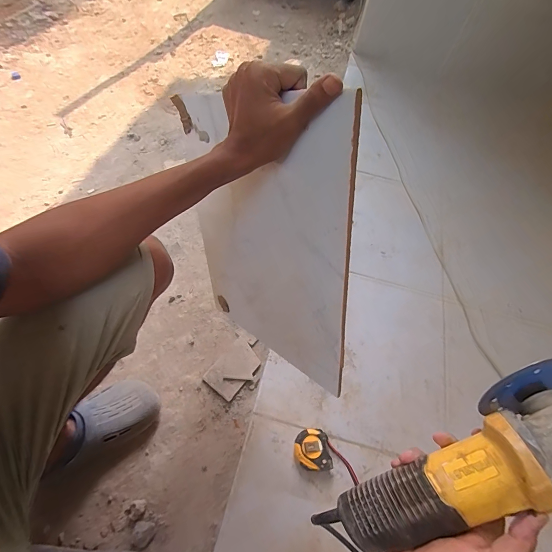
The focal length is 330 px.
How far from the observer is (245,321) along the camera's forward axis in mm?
623

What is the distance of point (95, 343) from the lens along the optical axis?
39.5 cm

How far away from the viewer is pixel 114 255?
1.186ft

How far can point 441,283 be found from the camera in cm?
89.6

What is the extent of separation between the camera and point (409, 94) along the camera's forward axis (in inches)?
56.52

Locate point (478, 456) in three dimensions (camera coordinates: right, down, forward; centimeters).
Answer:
(18.6, 16.6, 29.9)

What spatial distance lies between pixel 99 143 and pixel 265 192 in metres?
1.11

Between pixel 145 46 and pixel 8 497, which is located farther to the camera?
pixel 145 46

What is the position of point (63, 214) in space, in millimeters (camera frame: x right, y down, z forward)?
(-216, -62, 330)

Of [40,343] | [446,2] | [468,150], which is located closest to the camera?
[40,343]

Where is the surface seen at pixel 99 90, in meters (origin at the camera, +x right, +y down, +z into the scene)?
(-0.819, -0.859, 1.511)

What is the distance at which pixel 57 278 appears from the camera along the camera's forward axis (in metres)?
0.34

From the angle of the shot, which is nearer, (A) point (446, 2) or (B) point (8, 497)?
(B) point (8, 497)

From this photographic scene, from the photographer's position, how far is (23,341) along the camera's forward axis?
0.37m

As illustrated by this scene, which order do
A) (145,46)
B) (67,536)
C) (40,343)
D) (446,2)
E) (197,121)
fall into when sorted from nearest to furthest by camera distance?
(40,343) → (197,121) → (67,536) → (446,2) → (145,46)

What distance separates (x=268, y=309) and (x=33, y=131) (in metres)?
1.31

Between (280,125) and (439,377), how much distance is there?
67.0 cm

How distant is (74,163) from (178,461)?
42.43 inches

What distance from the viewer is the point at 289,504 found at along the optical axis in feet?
1.97

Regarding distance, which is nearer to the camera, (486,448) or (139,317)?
(486,448)

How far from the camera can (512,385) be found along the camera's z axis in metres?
0.32

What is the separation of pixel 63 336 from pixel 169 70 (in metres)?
1.73

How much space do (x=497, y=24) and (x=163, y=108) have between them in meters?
1.40
